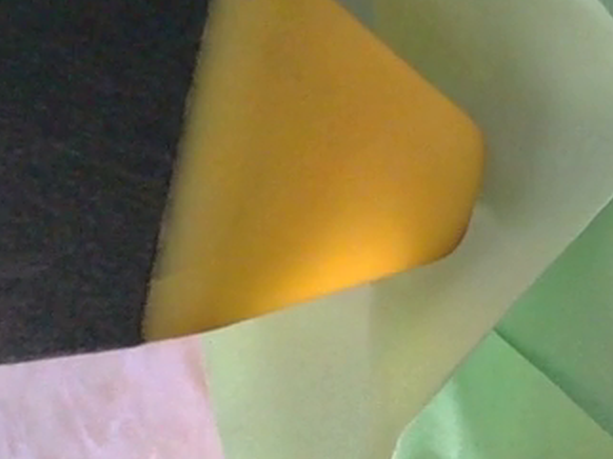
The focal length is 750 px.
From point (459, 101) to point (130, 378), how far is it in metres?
0.091

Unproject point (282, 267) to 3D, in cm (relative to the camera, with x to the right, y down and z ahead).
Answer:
(-0.2, 0.4, 7.0)

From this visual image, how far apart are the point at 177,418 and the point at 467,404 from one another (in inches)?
2.57

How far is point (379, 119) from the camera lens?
7.3 centimetres

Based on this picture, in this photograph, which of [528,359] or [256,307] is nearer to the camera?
[256,307]

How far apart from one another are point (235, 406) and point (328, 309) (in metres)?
0.028

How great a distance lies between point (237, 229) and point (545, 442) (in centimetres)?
5.1

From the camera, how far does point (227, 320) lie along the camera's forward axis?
0.068 meters

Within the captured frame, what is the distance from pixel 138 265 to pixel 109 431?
108 mm

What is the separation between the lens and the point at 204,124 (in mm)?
63

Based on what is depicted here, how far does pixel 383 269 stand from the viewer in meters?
0.079

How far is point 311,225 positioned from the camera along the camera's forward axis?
0.232 feet

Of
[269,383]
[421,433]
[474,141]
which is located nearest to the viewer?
[474,141]

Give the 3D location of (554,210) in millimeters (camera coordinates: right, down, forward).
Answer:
(32, -2, 92)

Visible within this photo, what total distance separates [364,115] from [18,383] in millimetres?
147

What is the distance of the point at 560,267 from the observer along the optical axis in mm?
92

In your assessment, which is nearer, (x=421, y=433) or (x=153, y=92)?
(x=153, y=92)

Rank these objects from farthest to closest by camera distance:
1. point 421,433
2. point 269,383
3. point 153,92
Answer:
point 269,383 → point 421,433 → point 153,92

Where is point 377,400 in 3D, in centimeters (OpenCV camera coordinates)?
(1.1, 2.6, 11.1)

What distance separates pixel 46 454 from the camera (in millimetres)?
178

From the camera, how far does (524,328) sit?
0.311ft

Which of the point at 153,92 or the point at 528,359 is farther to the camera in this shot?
the point at 528,359

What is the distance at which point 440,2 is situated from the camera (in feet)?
0.351
